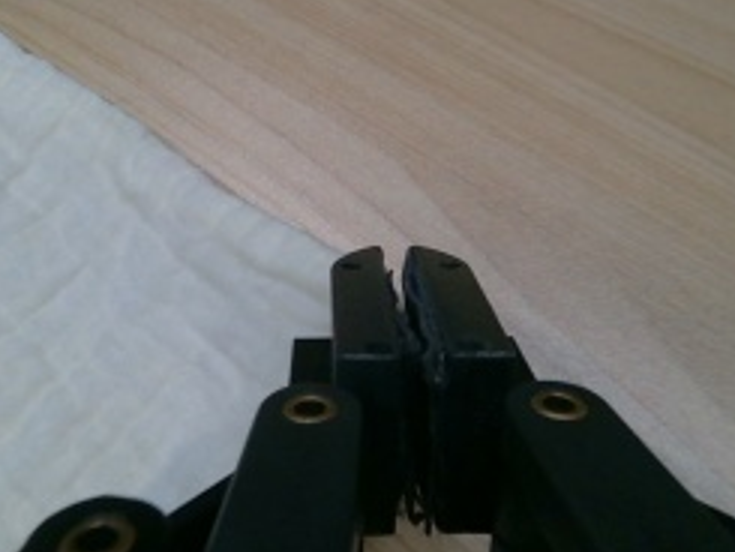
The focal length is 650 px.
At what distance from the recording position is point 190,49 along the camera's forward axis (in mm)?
175

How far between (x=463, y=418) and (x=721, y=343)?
0.08 m

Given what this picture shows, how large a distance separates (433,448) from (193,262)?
8.5 centimetres

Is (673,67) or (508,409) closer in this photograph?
(508,409)

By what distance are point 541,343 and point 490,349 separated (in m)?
0.06

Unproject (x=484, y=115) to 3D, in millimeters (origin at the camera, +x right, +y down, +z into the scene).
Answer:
(29, -40, 160)

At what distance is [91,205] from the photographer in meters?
0.15

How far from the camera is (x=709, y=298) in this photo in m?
0.14

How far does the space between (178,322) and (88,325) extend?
20 millimetres

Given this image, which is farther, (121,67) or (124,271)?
(121,67)

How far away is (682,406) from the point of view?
0.415 feet

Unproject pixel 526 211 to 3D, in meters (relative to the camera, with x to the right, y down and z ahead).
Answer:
(0.035, -0.015, 0.147)

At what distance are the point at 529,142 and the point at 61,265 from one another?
4.44 inches

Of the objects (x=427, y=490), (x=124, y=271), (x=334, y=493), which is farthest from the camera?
(x=124, y=271)

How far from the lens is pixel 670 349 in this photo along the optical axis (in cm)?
13.2

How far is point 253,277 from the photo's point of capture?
5.61 inches

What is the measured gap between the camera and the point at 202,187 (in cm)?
15.4

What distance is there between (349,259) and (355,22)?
4.08 inches

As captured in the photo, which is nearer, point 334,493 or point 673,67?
point 334,493

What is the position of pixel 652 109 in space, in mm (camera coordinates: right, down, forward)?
(69, -40, 159)

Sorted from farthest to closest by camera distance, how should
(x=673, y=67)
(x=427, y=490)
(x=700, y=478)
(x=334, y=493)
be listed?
(x=673, y=67), (x=700, y=478), (x=427, y=490), (x=334, y=493)

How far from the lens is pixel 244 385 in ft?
0.43

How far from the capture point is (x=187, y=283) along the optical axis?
0.14 metres
